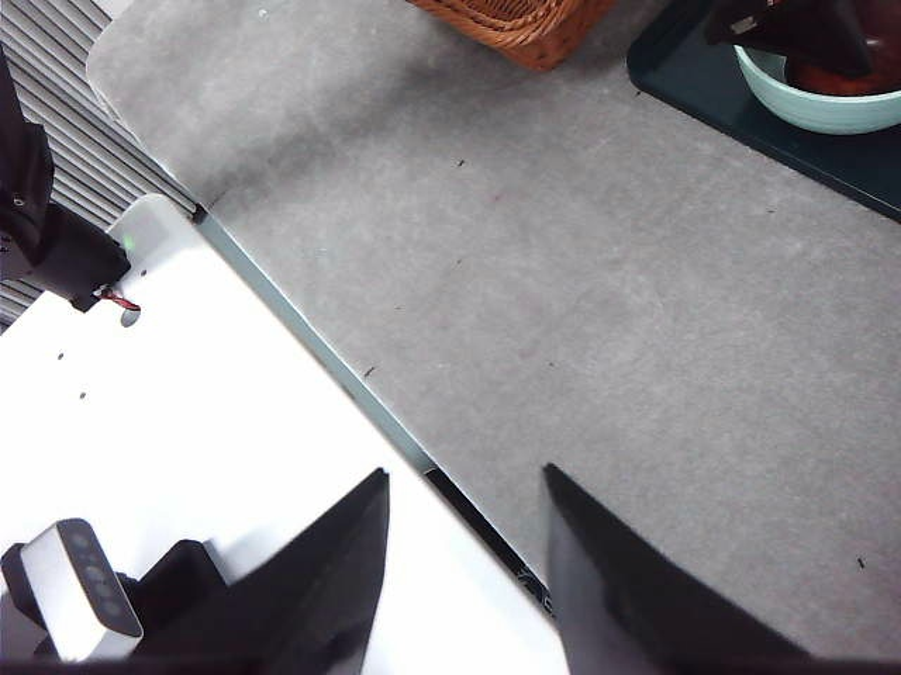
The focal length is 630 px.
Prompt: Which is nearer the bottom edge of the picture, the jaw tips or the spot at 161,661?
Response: the spot at 161,661

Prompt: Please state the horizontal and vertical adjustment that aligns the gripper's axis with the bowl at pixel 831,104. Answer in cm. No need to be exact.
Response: 17 cm to the right and 7 cm up

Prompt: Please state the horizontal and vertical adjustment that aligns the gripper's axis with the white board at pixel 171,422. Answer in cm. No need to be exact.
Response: 20 cm to the left and 14 cm down

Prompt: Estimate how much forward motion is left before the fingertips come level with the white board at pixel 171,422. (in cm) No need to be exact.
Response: 28 cm

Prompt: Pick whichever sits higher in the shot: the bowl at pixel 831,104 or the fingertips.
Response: the bowl at pixel 831,104

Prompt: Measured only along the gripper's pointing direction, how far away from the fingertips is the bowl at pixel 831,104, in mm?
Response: 212 mm

